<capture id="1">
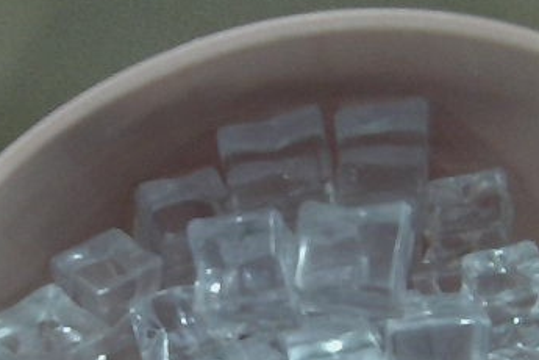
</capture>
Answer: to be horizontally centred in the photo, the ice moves left.
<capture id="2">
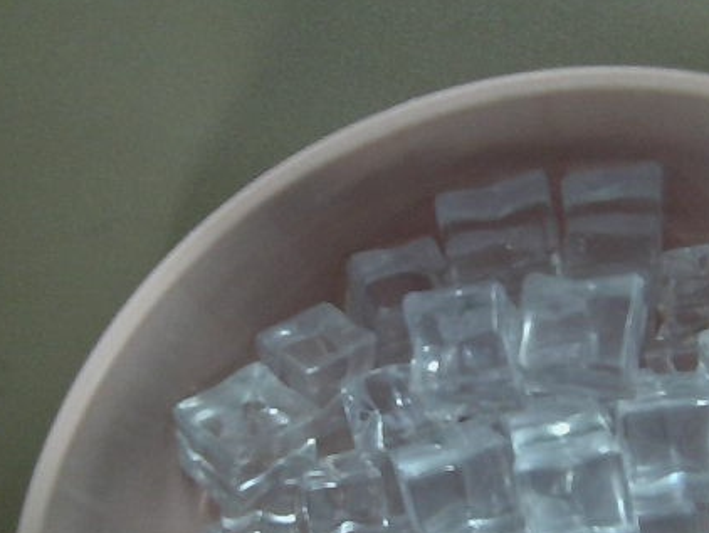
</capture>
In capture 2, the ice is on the right.
